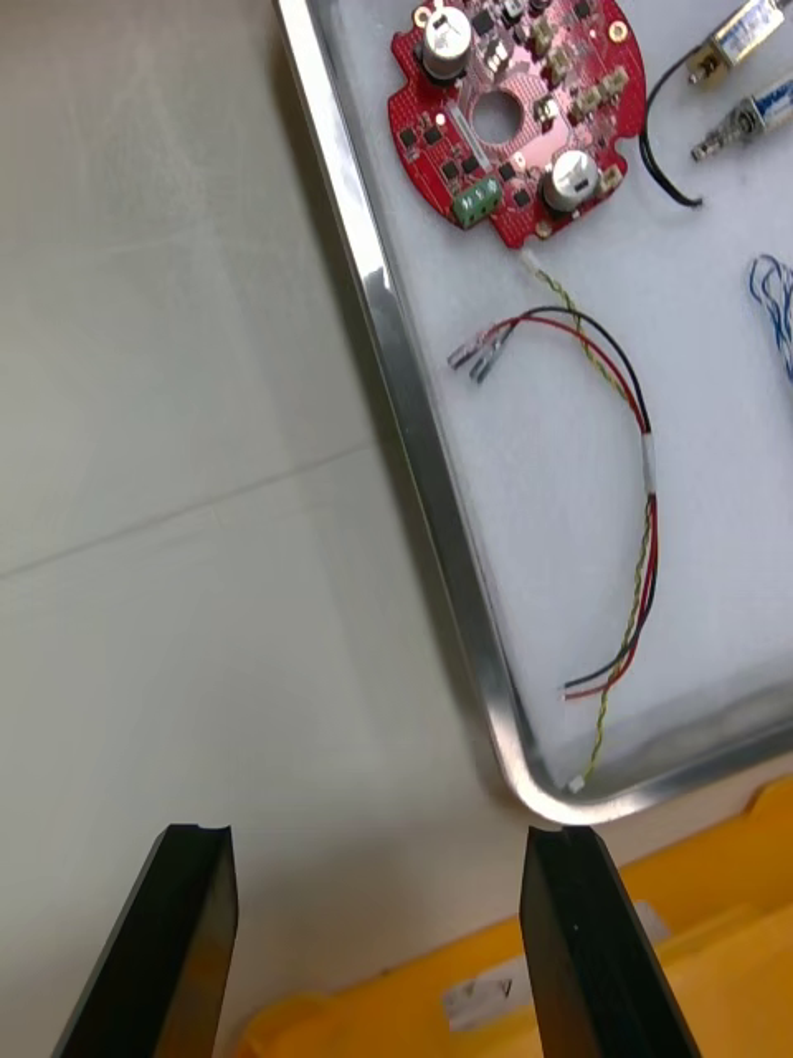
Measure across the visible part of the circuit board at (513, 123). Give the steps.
True size ≈ 9.2 cm
Edge pixels: (390, 123), (641, 123)
Size in the image = 641 - 390 = 251 px
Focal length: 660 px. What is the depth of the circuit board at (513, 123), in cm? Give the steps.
Depth = focal length · true size / size in the image = 660 · 9.2 / 251 = 24.2 cm
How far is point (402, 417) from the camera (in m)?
0.23
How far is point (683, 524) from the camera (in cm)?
27.1
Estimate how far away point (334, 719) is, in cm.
25.9
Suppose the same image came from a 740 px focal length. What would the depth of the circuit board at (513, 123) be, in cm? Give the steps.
Depth = focal length · true size / size in the image = 740 · 9.2 / 251 = 27.1 cm
